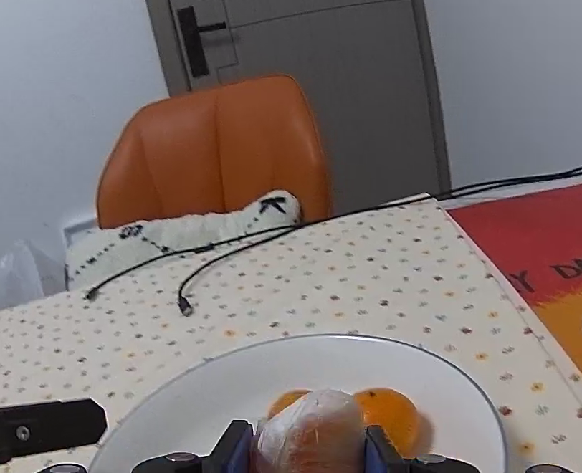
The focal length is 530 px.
From this vantage point, how far off is the spot at <225, 422>?

Maybe 299 mm.

Does the spot at <527, 360> fall at a range of less than 670 mm from the camera?

Yes

What's the distance from my viewpoint to the spot at <353, 448>?

It's about 114 mm away.

Work out how far the spot at <59, 391> is from the camera's viewpoint.

It's 398 mm away.

Please identify which of the spot at <160, 115> and the spot at <565, 198> is nearest the camera.

I'd say the spot at <565, 198>.

Tell me how far into the scene the spot at <7, 95> sits, measured from the camera.

Depth: 1629 mm.

Let me check the distance from the spot at <353, 448> to the spot at <565, 198>.

524 mm

